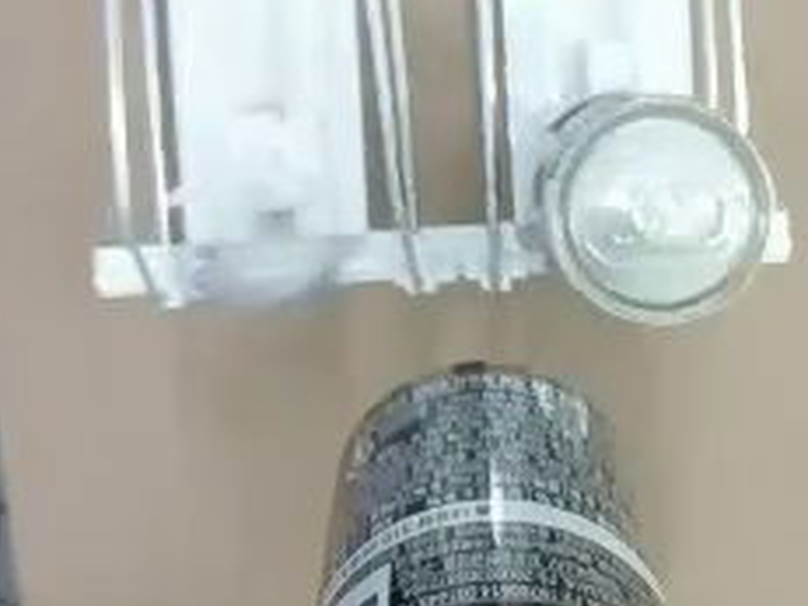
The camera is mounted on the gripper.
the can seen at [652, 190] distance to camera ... 30.1 centimetres.
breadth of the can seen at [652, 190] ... 5.8 centimetres.
